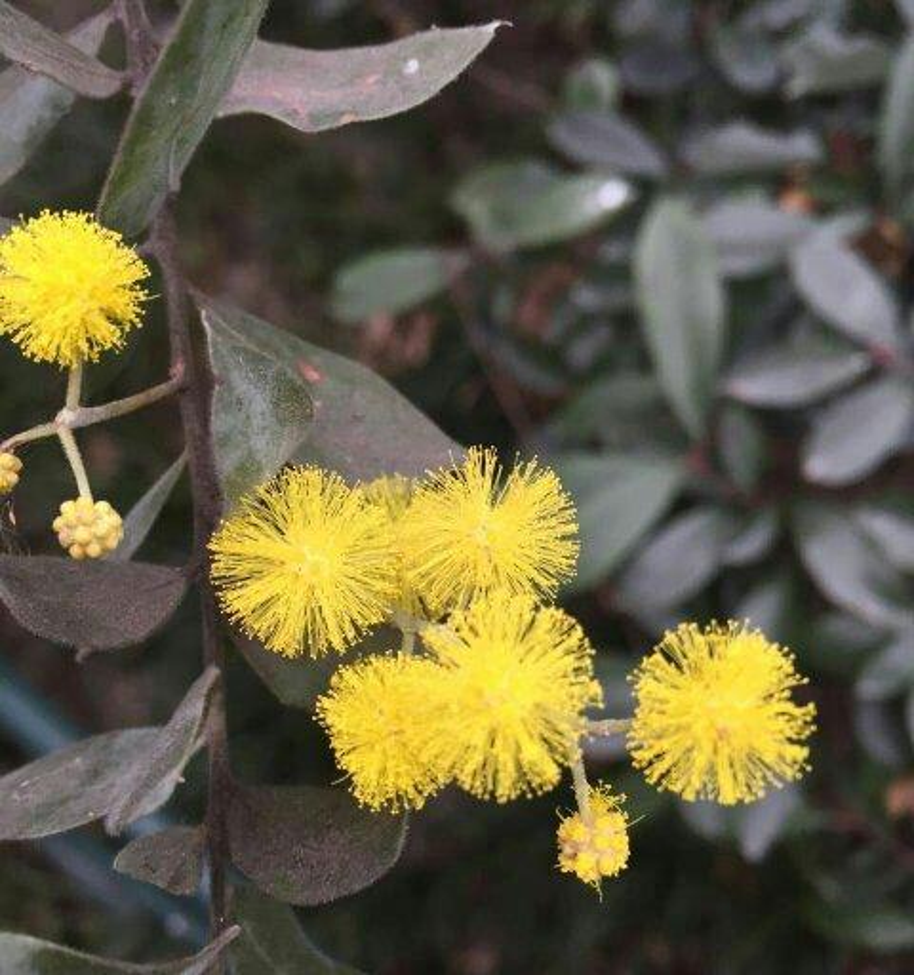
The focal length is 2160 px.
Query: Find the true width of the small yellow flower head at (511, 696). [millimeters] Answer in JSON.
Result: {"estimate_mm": 14}
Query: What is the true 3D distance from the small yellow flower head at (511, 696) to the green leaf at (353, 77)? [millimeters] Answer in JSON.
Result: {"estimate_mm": 54}
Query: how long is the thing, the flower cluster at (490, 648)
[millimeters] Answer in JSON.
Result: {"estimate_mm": 43}
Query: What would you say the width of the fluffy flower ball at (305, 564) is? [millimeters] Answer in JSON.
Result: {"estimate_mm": 13}
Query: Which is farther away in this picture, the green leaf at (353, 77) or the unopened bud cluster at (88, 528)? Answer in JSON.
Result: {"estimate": "green leaf"}
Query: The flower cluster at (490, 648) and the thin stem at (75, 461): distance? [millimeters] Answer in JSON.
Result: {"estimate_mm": 31}
